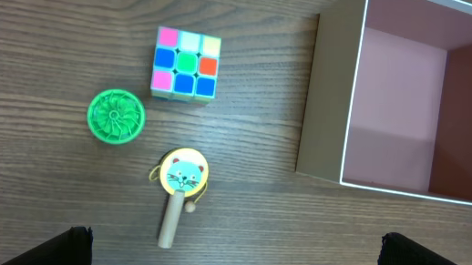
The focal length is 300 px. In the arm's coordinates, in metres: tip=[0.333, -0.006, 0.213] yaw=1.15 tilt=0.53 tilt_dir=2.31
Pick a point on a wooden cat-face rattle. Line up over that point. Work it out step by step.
Wooden cat-face rattle: at (184, 171)
Going straight down, the gripper lands at: (188, 175)
Gap right in the picture: about -0.004 m
Gap up in the picture: about 0.004 m
Picture right, in the arm's axes = (cos(yaw), sin(yaw)) = (cos(1.15), sin(1.15)) = (0.408, 0.913)
Picture up, in the arm's axes = (-sin(yaw), cos(yaw)) = (-0.913, 0.408)
Move = gap right * picture right + gap up * picture up = -0.004 * (0.408, 0.913) + 0.004 * (-0.913, 0.408) = (-0.005, -0.002) m
Goal = tip + move = (0.333, -0.006) + (-0.005, -0.002) = (0.328, -0.008) m
Distance to move = sqrt((-0.005)^2 + (-0.002)^2) = 0.005 m
Lined up before moving (within 0.02 m)? 0.005 < 0.02, so yes
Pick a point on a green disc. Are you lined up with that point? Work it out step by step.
Green disc: at (115, 108)
Going straight down, the gripper lands at: (188, 175)
Gap right in the picture: about -0.069 m
Gap up in the picture: about 0.063 m
Picture right, in the arm's axes = (cos(yaw), sin(yaw)) = (cos(1.15), sin(1.15)) = (0.408, 0.913)
Picture up, in the arm's axes = (-sin(yaw), cos(yaw)) = (-0.913, 0.408)
Move = gap right * picture right + gap up * picture up = -0.069 * (0.408, 0.913) + 0.063 * (-0.913, 0.408) = (-0.086, -0.037) m
Goal = tip + move = (0.333, -0.006) + (-0.086, -0.037) = (0.247, -0.043) m
Distance to move = sqrt((-0.086)^2 + (-0.037)^2) = 0.094 m
Lined up (within 0.02 m)? 0.094 >= 0.02, so no
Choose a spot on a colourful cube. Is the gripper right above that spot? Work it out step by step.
Colourful cube: at (186, 62)
Going straight down, the gripper lands at: (188, 175)
Gap right in the picture: about -0.006 m
Gap up in the picture: about 0.102 m
Picture right, in the arm's axes = (cos(yaw), sin(yaw)) = (cos(1.15), sin(1.15)) = (0.408, 0.913)
Picture up, in the arm's axes = (-sin(yaw), cos(yaw)) = (-0.913, 0.408)
Move = gap right * picture right + gap up * picture up = -0.006 * (0.408, 0.913) + 0.102 * (-0.913, 0.408) = (-0.096, 0.036) m
Goal = tip + move = (0.333, -0.006) + (-0.096, 0.036) = (0.237, 0.030) m
Distance to move = sqrt((-0.096)^2 + 0.036^2) = 0.103 m
Lined up (within 0.02 m)? 0.103 >= 0.02, so no
